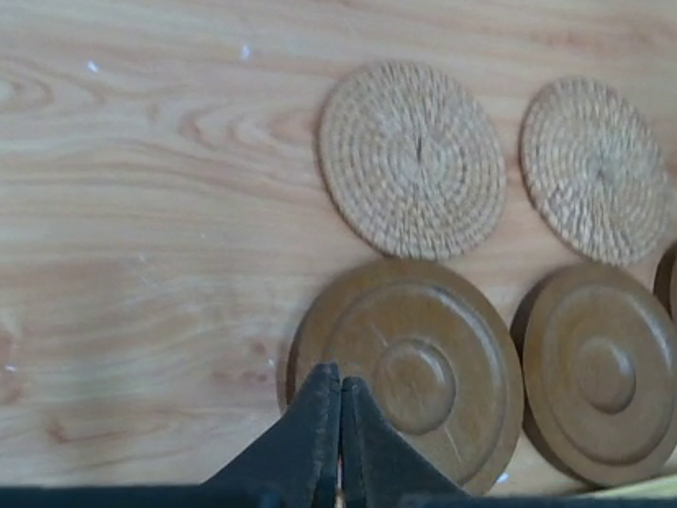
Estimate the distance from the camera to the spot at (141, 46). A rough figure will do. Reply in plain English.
About 27 centimetres.
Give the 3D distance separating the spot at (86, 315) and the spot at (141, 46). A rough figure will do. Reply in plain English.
About 11 centimetres, straight-line.
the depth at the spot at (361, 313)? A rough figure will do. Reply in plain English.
Maybe 26 centimetres.
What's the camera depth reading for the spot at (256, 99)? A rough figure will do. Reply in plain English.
I'd estimate 28 centimetres.
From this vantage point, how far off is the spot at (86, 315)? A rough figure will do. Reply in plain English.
The camera is 23 centimetres from the spot at (86, 315).
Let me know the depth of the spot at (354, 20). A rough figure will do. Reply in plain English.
Maybe 31 centimetres.
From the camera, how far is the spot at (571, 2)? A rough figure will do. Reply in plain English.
The spot at (571, 2) sits about 39 centimetres away.
